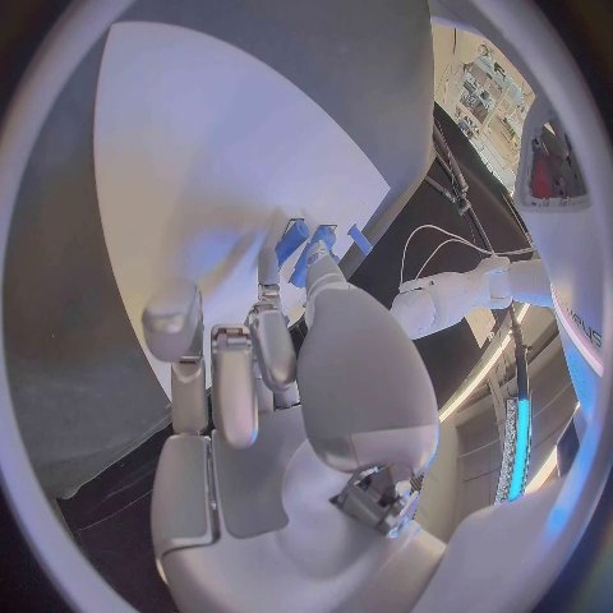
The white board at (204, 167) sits 0.064 m from the camera.
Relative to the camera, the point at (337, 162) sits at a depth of 0.127 m.
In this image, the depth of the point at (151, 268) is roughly 0.074 m.
